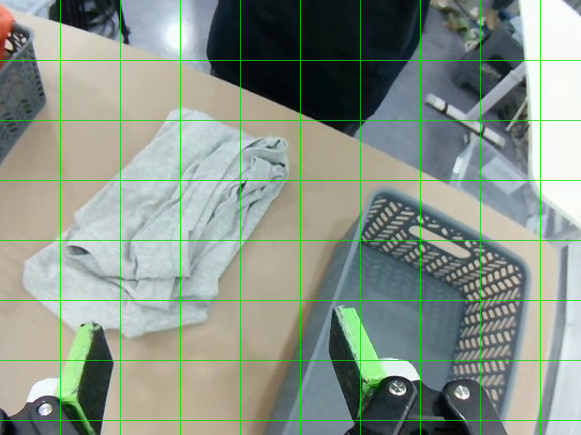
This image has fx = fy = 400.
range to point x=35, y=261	38.2 cm
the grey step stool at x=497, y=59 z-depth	190.9 cm
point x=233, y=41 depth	63.1 cm
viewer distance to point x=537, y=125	74.4 cm
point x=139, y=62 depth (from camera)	54.9 cm
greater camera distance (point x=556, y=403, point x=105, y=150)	point x=556, y=403
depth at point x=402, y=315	48.3 cm
